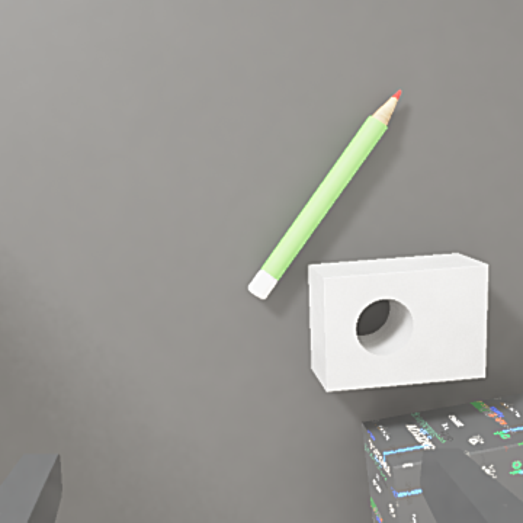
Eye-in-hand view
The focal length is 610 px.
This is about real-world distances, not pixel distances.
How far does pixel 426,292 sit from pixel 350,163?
68 mm
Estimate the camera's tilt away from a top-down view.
14°
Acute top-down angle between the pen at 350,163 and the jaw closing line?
55°
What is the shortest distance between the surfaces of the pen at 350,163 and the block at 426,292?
10 mm
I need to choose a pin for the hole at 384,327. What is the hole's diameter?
27 mm
